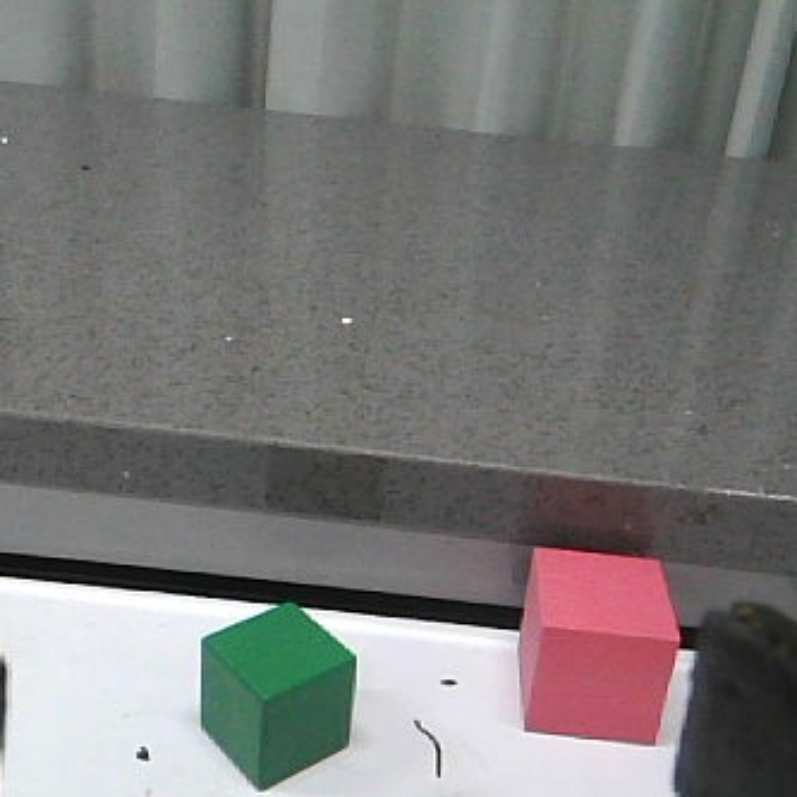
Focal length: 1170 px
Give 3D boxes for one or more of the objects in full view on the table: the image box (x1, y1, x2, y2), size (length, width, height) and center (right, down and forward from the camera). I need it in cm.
green cube: [201, 603, 357, 790]; [4.9, 4.8, 5.0]; [-5.2, 13.0, 49.8] cm

